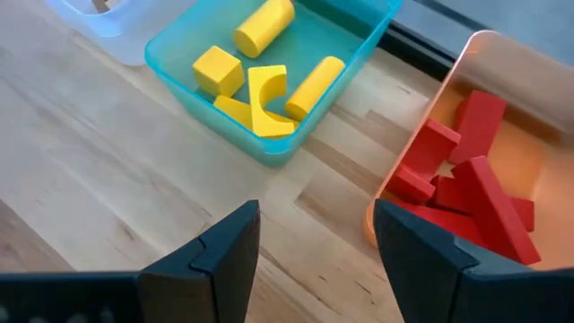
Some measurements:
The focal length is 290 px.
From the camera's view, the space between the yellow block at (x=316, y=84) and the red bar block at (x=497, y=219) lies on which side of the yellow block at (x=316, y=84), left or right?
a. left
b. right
b. right
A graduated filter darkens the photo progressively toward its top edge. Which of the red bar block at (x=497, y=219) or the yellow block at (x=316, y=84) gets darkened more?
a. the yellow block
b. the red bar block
a. the yellow block
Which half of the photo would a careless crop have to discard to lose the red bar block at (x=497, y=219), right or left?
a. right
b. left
a. right
